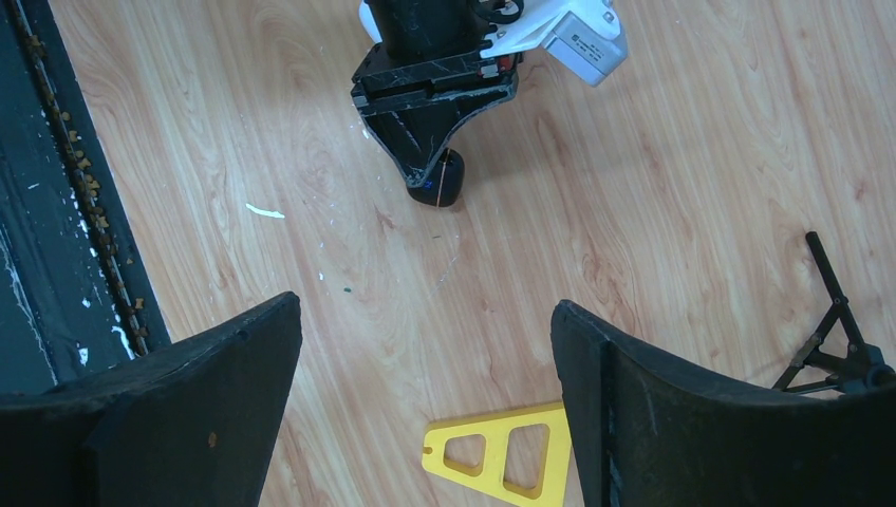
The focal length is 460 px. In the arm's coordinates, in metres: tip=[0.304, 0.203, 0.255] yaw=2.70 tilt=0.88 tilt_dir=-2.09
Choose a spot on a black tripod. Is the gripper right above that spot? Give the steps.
Black tripod: at (860, 372)
Spot straight below the gripper: (414, 272)
Offset right in the picture ≈ 0.333 m
Offset up in the picture ≈ -0.076 m
Picture right, in the arm's axes = (cos(yaw), sin(yaw)) = (cos(2.70), sin(2.70)) = (-0.904, 0.427)
Picture up, in the arm's axes = (-sin(yaw), cos(yaw)) = (-0.427, -0.904)
Move = offset right × picture right + offset up × picture up = 0.333 × (-0.904, 0.427) + (-0.076) × (-0.427, -0.904) = (-0.269, 0.211) m
Goal = tip + move = (0.304, 0.203) + (-0.269, 0.211) = (0.035, 0.414) m
Distance to move = √((-0.269)² + 0.211²) = 0.342 m
Lined up (within 0.02 m)? 0.342 ≥ 0.02, so no
